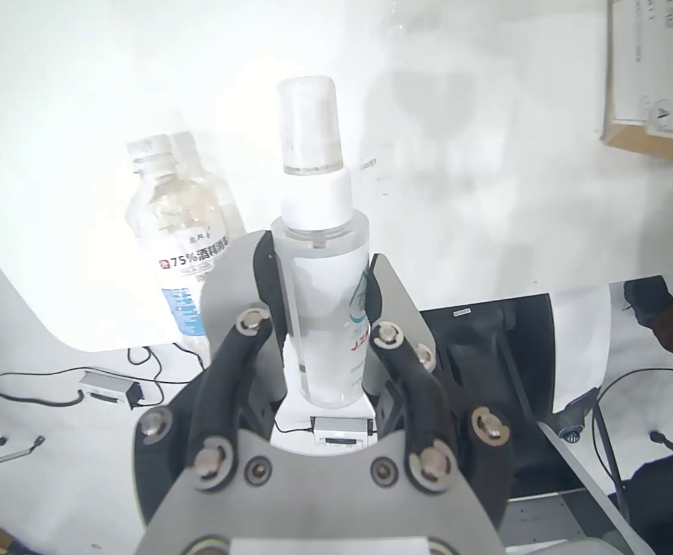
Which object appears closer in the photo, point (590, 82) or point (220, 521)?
point (220, 521)

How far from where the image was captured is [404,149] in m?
0.22

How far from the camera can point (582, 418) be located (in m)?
0.76

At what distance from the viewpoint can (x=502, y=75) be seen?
19.0 centimetres

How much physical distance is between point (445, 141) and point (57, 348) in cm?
174.6

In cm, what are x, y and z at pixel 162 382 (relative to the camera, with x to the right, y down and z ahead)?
(-77.3, 46.7, 127.9)

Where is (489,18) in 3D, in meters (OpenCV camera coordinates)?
(0.098, -0.163, 0.173)

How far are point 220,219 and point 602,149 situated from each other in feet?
0.97

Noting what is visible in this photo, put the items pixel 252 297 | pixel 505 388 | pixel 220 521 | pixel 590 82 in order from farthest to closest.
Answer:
pixel 505 388, pixel 590 82, pixel 252 297, pixel 220 521

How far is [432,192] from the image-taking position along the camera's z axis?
235 millimetres

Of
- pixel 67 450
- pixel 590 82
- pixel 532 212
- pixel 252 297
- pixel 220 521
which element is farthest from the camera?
pixel 67 450

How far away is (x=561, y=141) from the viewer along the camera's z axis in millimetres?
209

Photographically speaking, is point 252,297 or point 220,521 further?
point 252,297

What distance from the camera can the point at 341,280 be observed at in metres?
0.11

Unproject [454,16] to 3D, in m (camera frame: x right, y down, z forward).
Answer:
(0.075, -0.165, 0.174)

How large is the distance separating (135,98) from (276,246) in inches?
8.11

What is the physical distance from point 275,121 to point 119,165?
0.14 metres

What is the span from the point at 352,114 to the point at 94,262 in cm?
29.6

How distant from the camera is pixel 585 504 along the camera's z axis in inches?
20.41

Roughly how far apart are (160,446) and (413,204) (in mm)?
226

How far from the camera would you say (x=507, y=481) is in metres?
0.07

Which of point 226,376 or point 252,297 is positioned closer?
point 226,376

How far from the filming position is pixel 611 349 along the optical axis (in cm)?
109.5
